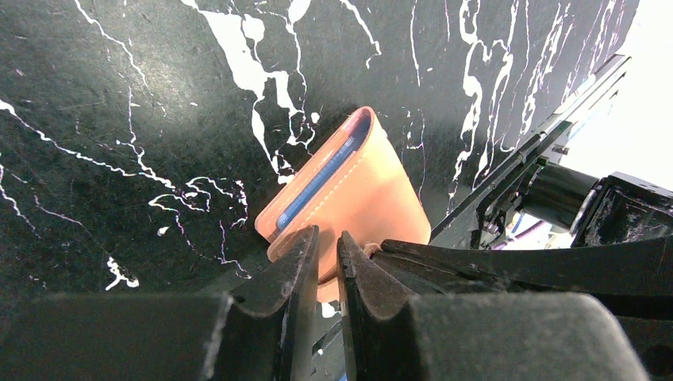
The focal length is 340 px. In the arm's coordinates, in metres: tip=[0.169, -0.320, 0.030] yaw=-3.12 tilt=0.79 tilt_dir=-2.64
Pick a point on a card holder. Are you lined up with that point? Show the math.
Card holder: pixel (349, 194)
Spot straight below the gripper: (322, 232)
Gap right in the image: about 0.015 m
Gap up in the image: about 0.015 m
Image right, in the arm's axes = (cos(yaw), sin(yaw)) = (cos(-3.12), sin(-3.12)) = (-1.000, -0.022)
Image up, in the arm's axes = (-sin(yaw), cos(yaw)) = (0.022, -1.000)
Move = gap right * image right + gap up * image up = 0.015 * (-1.000, -0.022) + 0.015 * (0.022, -1.000) = (-0.015, -0.015) m
Target = tip + move = (0.169, -0.320) + (-0.015, -0.015) = (0.154, -0.335) m
Length of the move = sqrt((-0.015)^2 + (-0.015)^2) = 0.021 m
Lined up (within 0.02 m)? 0.021 >= 0.02, so no
